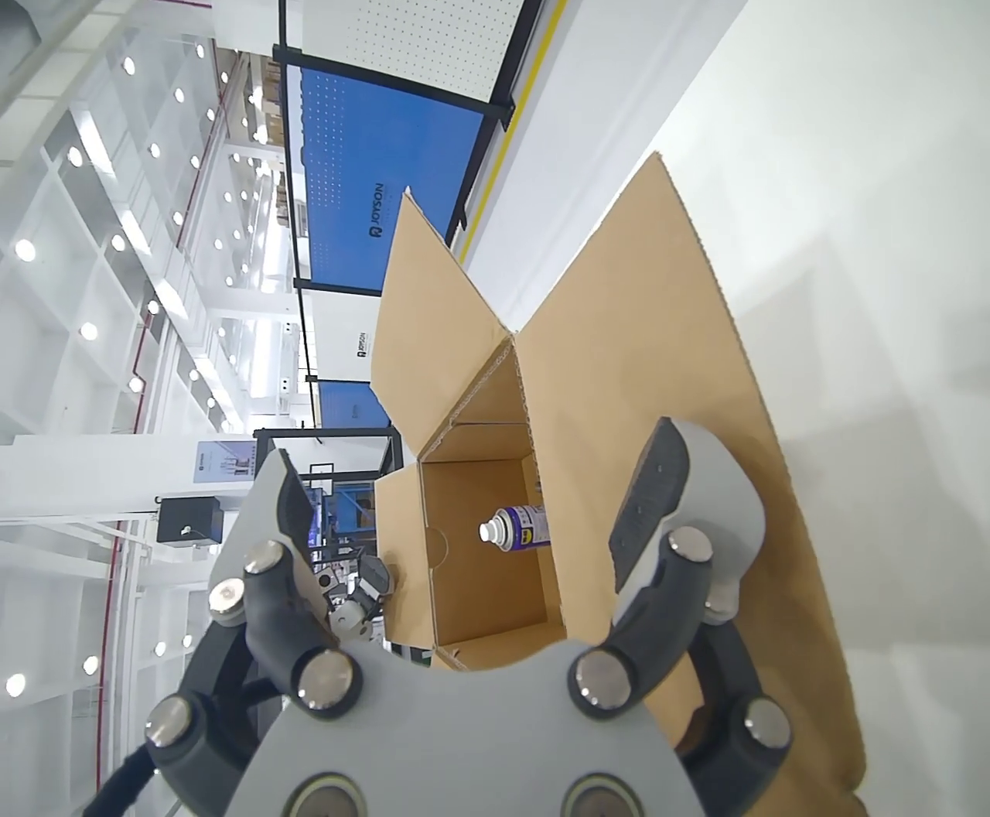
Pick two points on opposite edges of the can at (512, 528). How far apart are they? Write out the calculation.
Actual size ≈ 4.3 cm
Opposite edges: (509, 506), (516, 551)
Apparent size = √((516 − 509)² + (551 − 506)²) = 46 px
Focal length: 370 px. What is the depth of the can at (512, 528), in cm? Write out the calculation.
Depth = focal length × actual size ÷ apparent size = 370 × 4.3 ÷ 46 = 34.6 cm
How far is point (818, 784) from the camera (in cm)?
8.3
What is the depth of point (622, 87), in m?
1.281
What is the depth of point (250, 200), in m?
5.494
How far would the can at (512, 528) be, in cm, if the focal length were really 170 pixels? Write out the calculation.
Depth = focal length × actual size ÷ apparent size = 170 × 4.3 ÷ 46 = 15.9 cm
